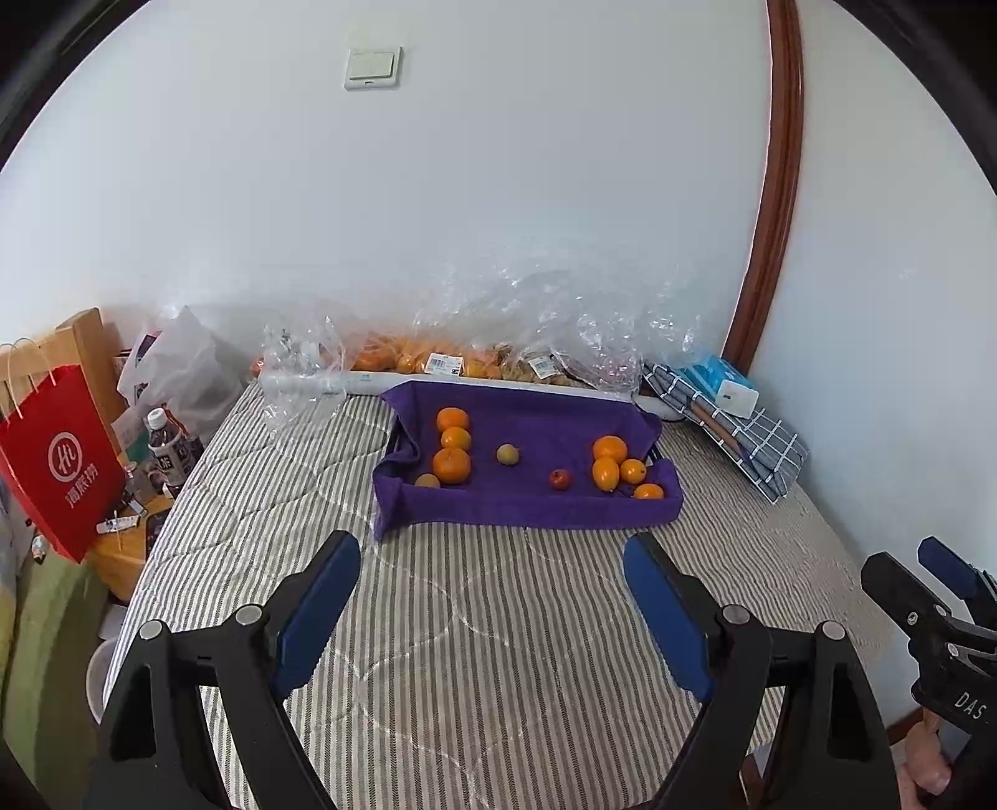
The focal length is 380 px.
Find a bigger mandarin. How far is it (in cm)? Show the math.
Location: (452, 462)
Edge pixels: (432, 466), (470, 466)
Span in the image = 470 - 432 = 38 px
Physical span ≈ 4.1 cm
Distance from the camera = focal length · physical span / span in the image = 380 · 4.1 / 38 = 41.0 cm
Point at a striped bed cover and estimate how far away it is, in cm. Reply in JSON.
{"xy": [490, 668], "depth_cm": 25.5}
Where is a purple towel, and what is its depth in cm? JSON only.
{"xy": [552, 428], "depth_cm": 50.9}
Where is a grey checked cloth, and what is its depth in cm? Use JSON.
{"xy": [756, 445], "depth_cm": 46.0}
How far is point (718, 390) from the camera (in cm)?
55.9
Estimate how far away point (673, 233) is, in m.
0.598
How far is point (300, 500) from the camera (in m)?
0.366
